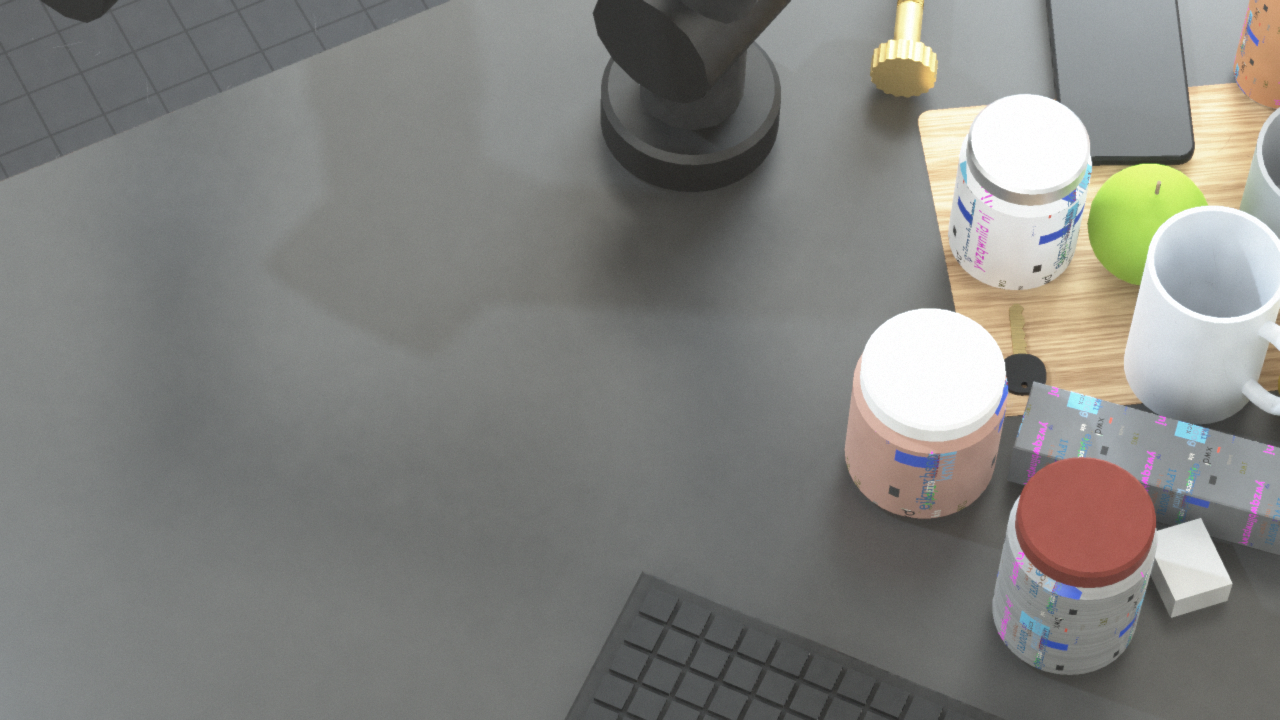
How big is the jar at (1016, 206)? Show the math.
Physical size ~ 11.3 cm
Endpoints: (1000, 287), (1039, 96)
Apparent size = sqrt((1039 - 1000)**2 + (287 - 96)**2) = 195 px
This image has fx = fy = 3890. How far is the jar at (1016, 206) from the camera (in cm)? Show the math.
Depth = focal length * physical size / apparent size = 3890 * 11.3 / 195 = 225.4 cm
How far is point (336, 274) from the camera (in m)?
2.20
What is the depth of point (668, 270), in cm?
220.3
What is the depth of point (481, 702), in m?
2.06
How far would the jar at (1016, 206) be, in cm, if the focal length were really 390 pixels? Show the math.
Depth = focal length * physical size / apparent size = 390 * 11.3 / 195 = 22.6 cm
